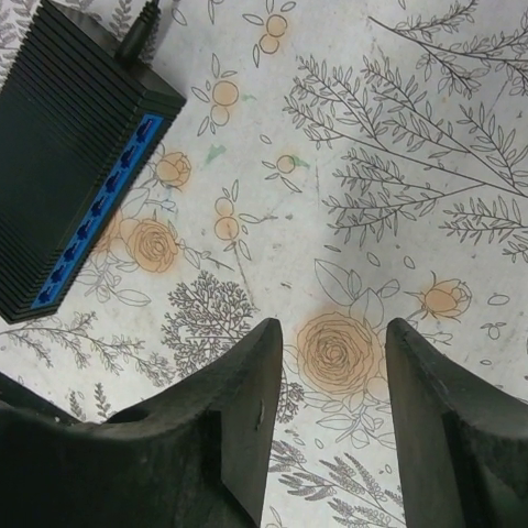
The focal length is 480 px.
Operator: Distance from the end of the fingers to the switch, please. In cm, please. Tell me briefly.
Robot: Around 15.7 centimeters, I'd say.
